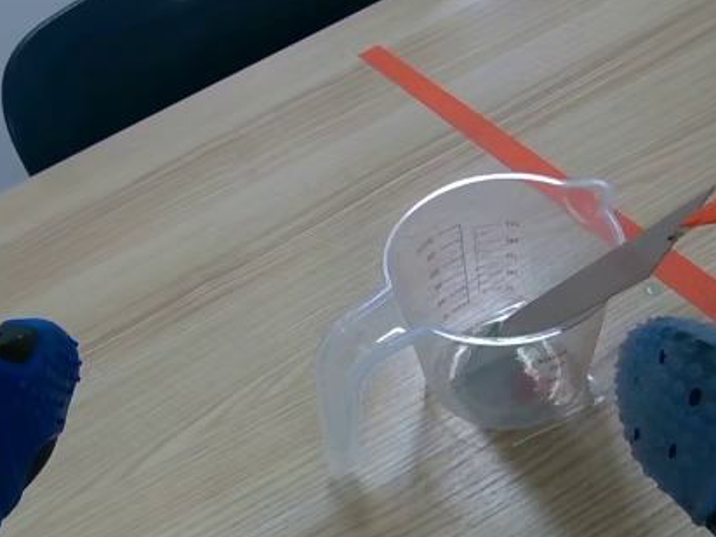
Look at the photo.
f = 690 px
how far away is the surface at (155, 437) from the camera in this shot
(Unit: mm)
348 millimeters
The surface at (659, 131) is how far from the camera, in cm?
43.9 centimeters
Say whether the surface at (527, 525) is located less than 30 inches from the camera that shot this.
yes
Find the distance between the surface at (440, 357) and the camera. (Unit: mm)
273 millimeters
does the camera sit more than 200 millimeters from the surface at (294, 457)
yes
